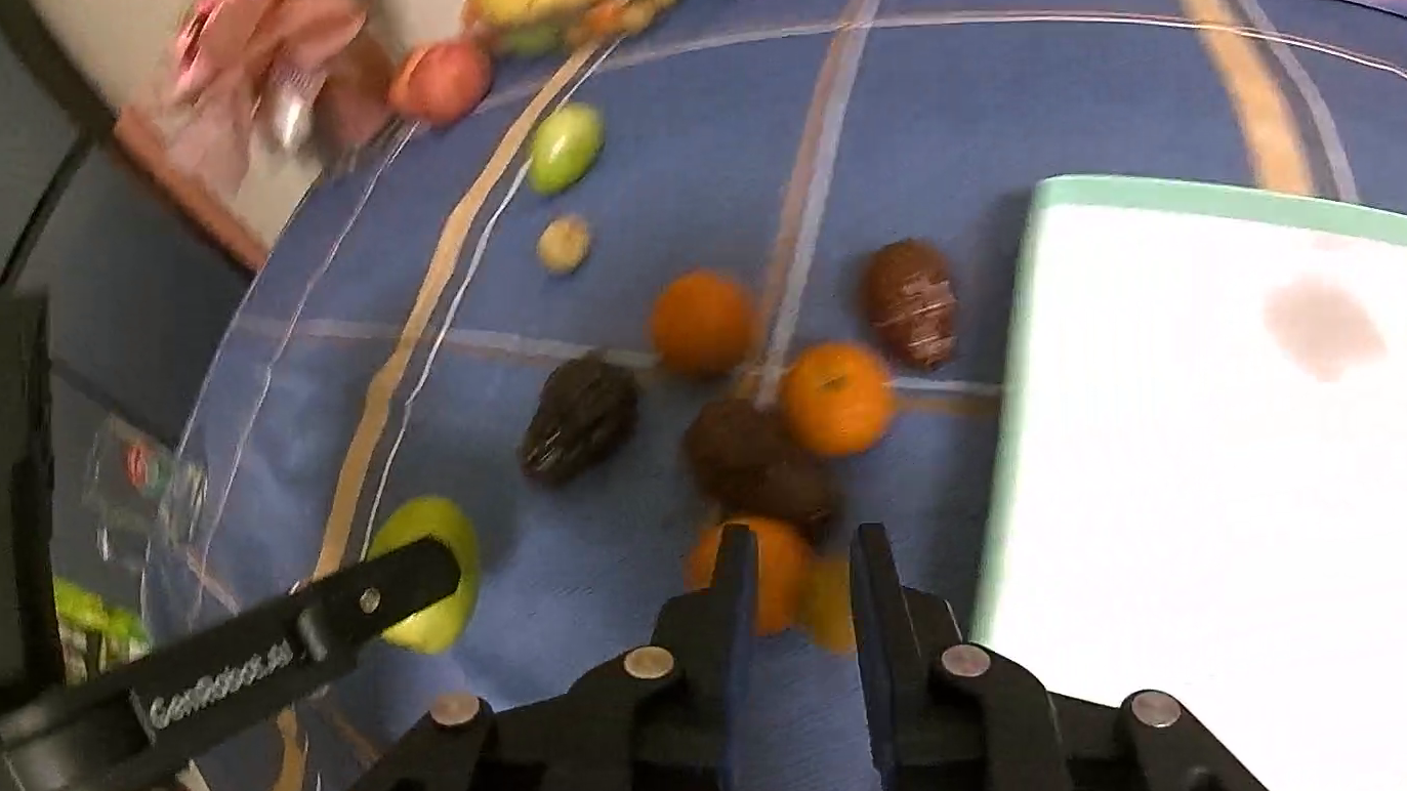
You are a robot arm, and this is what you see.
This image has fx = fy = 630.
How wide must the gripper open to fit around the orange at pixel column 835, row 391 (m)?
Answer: Around 0.03 m.
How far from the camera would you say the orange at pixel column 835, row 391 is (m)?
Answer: Around 0.19 m.
